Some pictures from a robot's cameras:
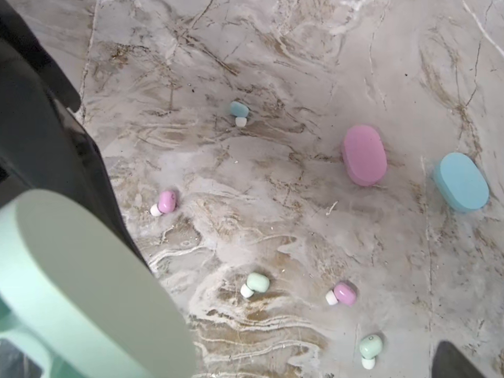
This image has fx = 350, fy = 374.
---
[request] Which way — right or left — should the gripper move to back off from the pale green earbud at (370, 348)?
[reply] Left.
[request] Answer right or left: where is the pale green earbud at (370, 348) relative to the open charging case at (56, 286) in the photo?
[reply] Right.
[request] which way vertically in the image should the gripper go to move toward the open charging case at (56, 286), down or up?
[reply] Up.
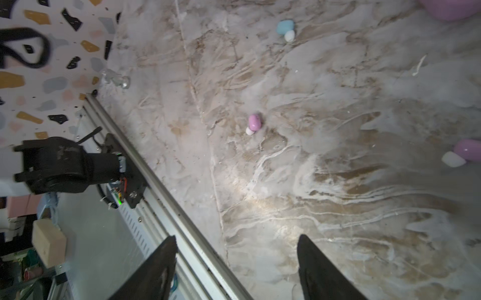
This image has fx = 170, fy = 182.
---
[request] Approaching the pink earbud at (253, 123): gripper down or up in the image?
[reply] Up.
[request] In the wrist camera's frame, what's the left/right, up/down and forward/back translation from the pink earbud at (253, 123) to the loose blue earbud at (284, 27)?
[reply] 38 mm right; 112 mm up; 13 mm back.
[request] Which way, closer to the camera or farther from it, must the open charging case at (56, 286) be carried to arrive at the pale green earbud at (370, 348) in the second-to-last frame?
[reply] Farther.
